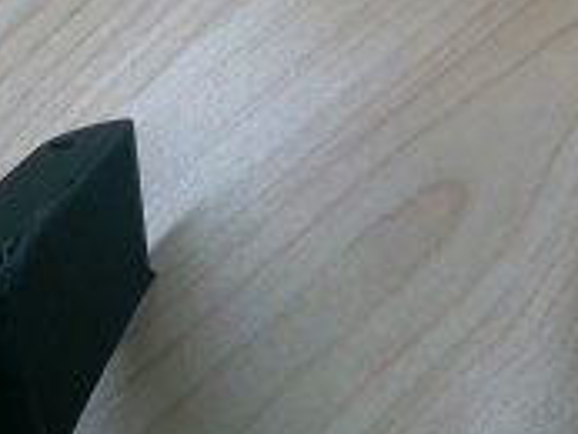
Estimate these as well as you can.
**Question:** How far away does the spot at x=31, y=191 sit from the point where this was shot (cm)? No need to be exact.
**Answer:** Measured from the camera, the spot at x=31, y=191 is 7 centimetres away.

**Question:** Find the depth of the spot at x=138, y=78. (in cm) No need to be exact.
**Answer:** The camera sees the spot at x=138, y=78 at a depth of 12 centimetres.

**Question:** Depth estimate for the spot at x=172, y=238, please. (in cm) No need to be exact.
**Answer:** The camera sees the spot at x=172, y=238 at a depth of 11 centimetres.

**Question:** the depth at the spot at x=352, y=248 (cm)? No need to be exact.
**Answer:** Seen from the camera, the spot at x=352, y=248 lies at a depth of 11 centimetres.

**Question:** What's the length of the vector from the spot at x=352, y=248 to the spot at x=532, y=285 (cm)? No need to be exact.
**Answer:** Taking depth into account, the spot at x=352, y=248 and the spot at x=532, y=285 are 3 centimetres apart.

